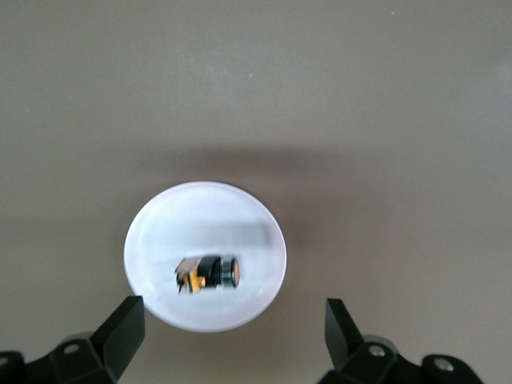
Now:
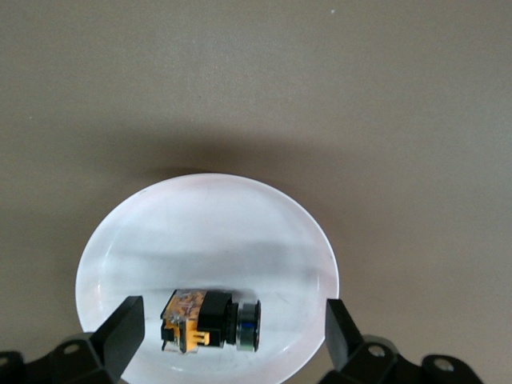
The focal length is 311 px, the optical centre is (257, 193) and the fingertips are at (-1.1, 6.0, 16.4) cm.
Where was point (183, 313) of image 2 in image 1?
[188, 268]
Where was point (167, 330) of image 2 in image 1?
[180, 280]
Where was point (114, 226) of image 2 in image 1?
[142, 222]
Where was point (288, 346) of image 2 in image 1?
[261, 289]
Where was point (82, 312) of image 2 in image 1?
[129, 277]
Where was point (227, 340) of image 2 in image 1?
[217, 283]
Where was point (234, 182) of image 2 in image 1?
[210, 186]
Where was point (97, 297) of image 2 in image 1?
[137, 267]
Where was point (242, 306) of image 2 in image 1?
[223, 262]
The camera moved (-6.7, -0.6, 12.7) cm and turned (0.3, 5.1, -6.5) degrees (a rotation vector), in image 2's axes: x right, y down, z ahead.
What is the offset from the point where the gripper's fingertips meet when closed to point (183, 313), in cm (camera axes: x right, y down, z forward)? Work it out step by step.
Match in image 1: (188, 268)
Lens distortion: small
With the camera's turn undone = (188, 268) rotated by (-0.3, -5.1, 6.5) degrees = (150, 262)
Disparity in y = 262 − 313 = -51 px
Pixels from centre = 262 − 193 = 69 px
Depth = (focal length × move down − pixels from centre × move ahead) ÷ disparity = (311 × (-0.6) − 69 × 12.7) ÷ (-51) = (-186.6 − 876.3) ÷ (-51) = -1062.9 ÷ (-51) = 20.8 cm
Right of the camera = (x − centre x) × depth ÷ focal length = (183 − 257) × 20.8 ÷ 311 = -4.9 cm
Down from the camera = (y − centre y) × depth ÷ focal length = (313 − 193) × 20.8 ÷ 311 = 8.0 cm
Offset = (right, down, depth) − fingertips = (-4.9, 8.0, 20.8) − (-1.1, 6.0, 16.4) = (-3.8, 2.0, 4.4) cm
Would closing now pinch that exact spot? no
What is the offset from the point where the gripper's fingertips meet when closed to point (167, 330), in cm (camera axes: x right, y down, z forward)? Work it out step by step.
Match in image 1: (180, 280)
Lens distortion: small
With the camera's turn undone = (180, 280) rotated by (-0.3, -5.1, 6.5) degrees = (140, 273)
Disparity in y = 273 − 330 = -57 px
Pixels from centre = 273 − 193 = 80 px
Depth = (focal length × move down − pixels from centre × move ahead) ÷ disparity = (311 × (-0.6) − 80 × 12.7) ÷ (-57) = (-186.6 − 1016) ÷ (-57) = -1202.6 ÷ (-57) = 21.1 cm
Right of the camera = (x − centre x) × depth ÷ focal length = (167 − 257) × 21.1 ÷ 311 = -6.1 cm
Down from the camera = (y − centre y) × depth ÷ focal length = (330 − 193) × 21.1 ÷ 311 = 9.3 cm
Offset = (right, down, depth) − fingertips = (-6.1, 9.3, 21.1) − (-1.1, 6.0, 16.4) = (-5.0, 3.3, 4.7) cm
Would closing now pinch that exact spot? no
